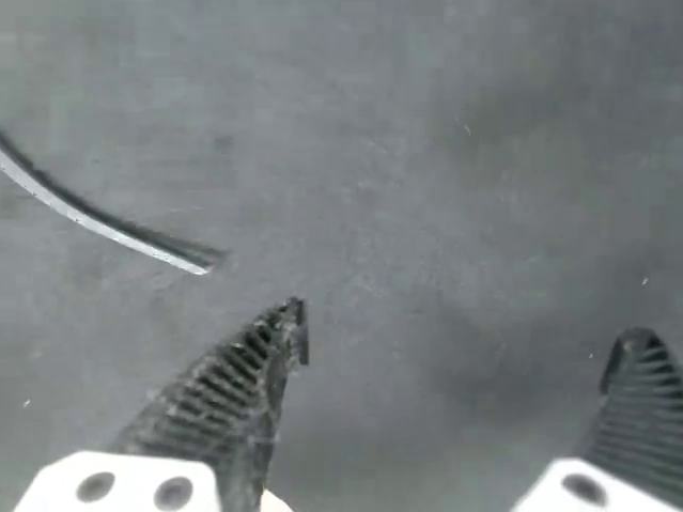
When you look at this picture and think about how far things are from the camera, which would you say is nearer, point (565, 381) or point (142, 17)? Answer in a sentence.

Point (142, 17) sits closer.

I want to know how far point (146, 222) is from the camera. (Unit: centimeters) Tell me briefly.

Roughly 18.9 cm.

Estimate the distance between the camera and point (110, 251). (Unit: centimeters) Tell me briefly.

Roughly 19.5 cm.

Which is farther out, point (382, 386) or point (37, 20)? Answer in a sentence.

I'd go with point (382, 386).

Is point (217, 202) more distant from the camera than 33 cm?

No.

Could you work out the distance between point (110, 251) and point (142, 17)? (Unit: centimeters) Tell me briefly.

About 8.9 cm.

